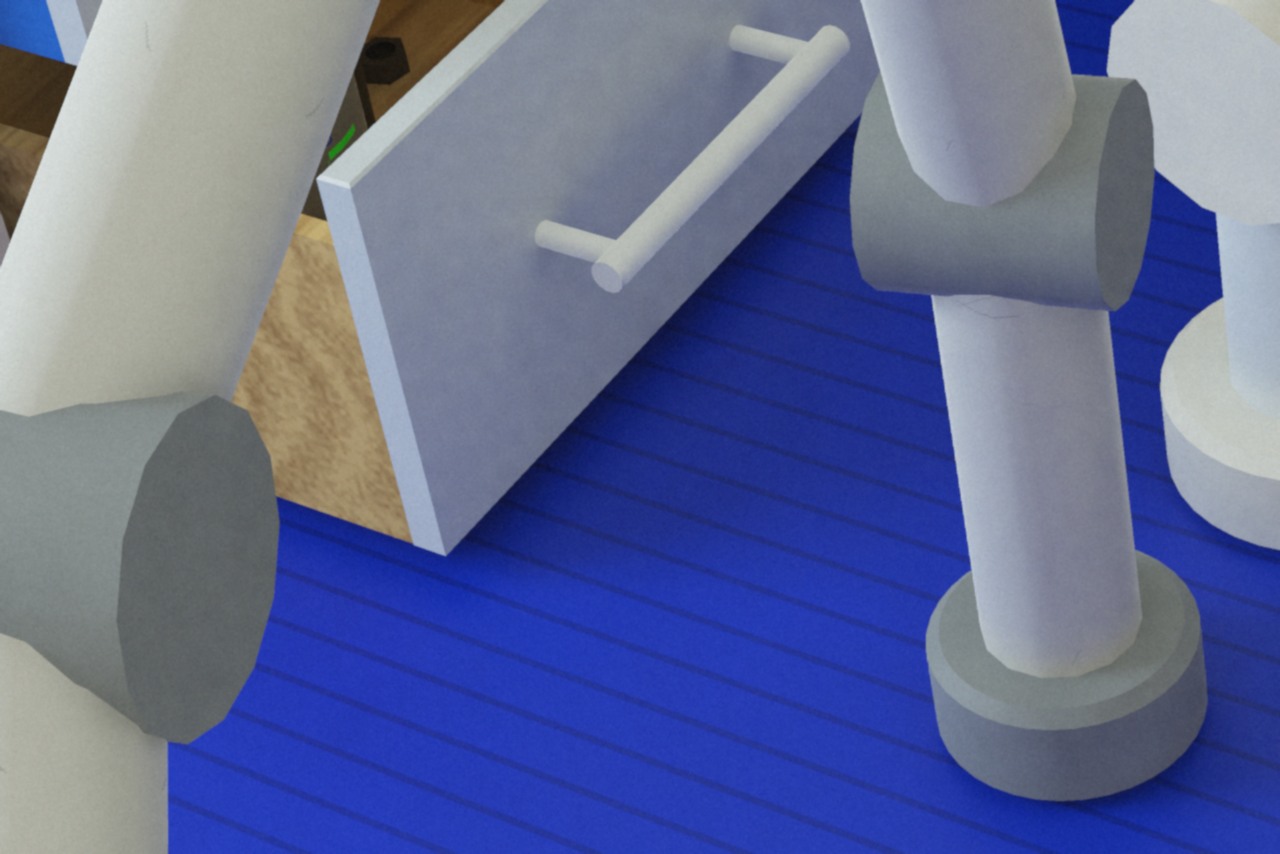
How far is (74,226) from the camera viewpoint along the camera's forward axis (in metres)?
0.653

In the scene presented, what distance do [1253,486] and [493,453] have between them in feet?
0.737

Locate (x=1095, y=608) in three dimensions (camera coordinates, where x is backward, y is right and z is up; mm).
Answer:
(-1062, 120, -48)

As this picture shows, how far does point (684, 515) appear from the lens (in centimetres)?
120.4

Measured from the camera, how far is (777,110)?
1.208 metres

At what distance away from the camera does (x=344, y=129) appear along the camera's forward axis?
1221mm

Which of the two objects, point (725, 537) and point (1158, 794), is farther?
point (725, 537)

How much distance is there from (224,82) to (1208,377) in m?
0.557

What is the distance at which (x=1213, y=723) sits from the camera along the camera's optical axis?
1102 mm

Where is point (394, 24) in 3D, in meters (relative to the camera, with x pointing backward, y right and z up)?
(-1.405, -0.086, 0.141)

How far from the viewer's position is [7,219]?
1.213 m

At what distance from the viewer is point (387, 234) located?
1.120 m

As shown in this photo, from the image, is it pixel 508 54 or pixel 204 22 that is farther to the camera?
pixel 508 54

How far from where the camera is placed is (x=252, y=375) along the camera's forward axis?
1.189m

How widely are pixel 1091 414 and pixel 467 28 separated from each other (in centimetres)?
43.2

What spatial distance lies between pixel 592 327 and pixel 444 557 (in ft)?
0.273

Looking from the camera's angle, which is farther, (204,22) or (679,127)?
(679,127)
